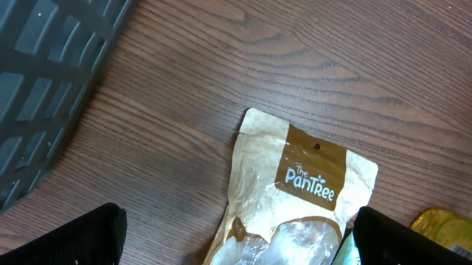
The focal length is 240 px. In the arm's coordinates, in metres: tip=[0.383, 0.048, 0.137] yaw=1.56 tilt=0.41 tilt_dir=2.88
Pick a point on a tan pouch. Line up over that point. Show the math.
Tan pouch: at (302, 181)
Spot straight below the gripper: (220, 158)
Offset right in the image ≈ 0.073 m
Offset up in the image ≈ -0.017 m
Image right, in the arm's axes = (cos(yaw), sin(yaw)) = (cos(1.56), sin(1.56)) = (0.011, 1.000)
Image up, in the arm's axes = (-sin(yaw), cos(yaw)) = (-1.000, 0.011)
Move = offset right × image right + offset up × image up = 0.073 × (0.011, 1.000) + (-0.017) × (-1.000, 0.011) = (0.018, 0.073) m
New position = tip + move = (0.383, 0.048) + (0.018, 0.073) = (0.401, 0.121) m
Distance to move = √(0.018² + 0.073²) = 0.075 m
Already lined up (within 0.02 m)? 0.075 ≥ 0.02, so no
